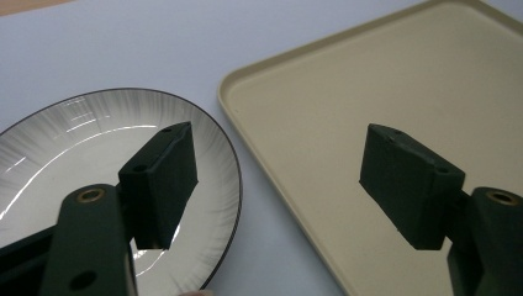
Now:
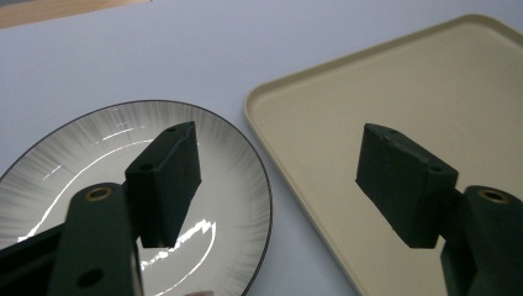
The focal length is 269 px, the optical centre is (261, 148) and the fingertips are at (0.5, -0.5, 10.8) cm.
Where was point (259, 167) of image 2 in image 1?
[229, 151]
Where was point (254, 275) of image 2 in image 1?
[222, 258]
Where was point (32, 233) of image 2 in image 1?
out of view
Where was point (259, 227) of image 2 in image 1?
[228, 211]
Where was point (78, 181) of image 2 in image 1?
[46, 173]
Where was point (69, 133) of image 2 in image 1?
[34, 125]
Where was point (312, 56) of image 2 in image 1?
[289, 40]
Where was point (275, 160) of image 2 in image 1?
[252, 149]
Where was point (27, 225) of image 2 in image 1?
out of view
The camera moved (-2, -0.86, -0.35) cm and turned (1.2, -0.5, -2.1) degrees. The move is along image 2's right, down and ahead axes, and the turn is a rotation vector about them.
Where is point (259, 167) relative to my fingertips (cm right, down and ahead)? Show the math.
In image 1: (229, 151)
Lens distortion: small
Corrected for the turn = (229, 151) rotated by (-1.2, 0.5, 2.1) degrees = (231, 155)
Parallax in x = 231 - 259 = -28 px
Pixels from centre = 231 - 261 = -30 px
Depth = (focal length * move right - pixels from centre * move ahead) / parallax = (269 * (-2) - (-30) * (-0.35)) / (-28) = (-538 - 10.5) / (-28) = -548.5 / (-28) = 19.6 cm
Right of the camera = (x - centre x) * depth / focal length = (259 - 261) * 19.6 / 269 = -0.1 cm
Down from the camera = (y - centre y) * depth / focal length = (167 - 148) * 19.6 / 269 = 1.4 cm
Offset = (right, down, depth) - fingertips = (-0.1, 1.4, 19.6) - (0.5, -0.5, 10.8) = (-0.6, 1.9, 8.8) cm
Would closing now pinch that exact spot? no
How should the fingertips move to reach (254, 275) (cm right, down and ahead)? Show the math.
In image 1: (222, 258)
Lens distortion: small
Corrected for the turn = (222, 258) rotated by (-1.2, 0.5, 2.1) degrees = (220, 263)
Parallax in x = 220 - 254 = -34 px
Pixels from centre = 220 - 261 = -41 px
Depth = (focal length * move right - pixels from centre * move ahead) / parallax = (269 * (-2) - (-41) * (-0.35)) / (-34) = (-538 - 14.35) / (-34) = -552.35 / (-34) = 16.2 cm
Right of the camera = (x - centre x) * depth / focal length = (254 - 261) * 16.2 / 269 = -0.4 cm
Down from the camera = (y - centre y) * depth / focal length = (275 - 148) * 16.2 / 269 = 7.6 cm
Offset = (right, down, depth) - fingertips = (-0.4, 7.6, 16.2) - (0.5, -0.5, 10.8) = (-0.9, 8.1, 5.4) cm
Would closing now pinch that exact spot? no
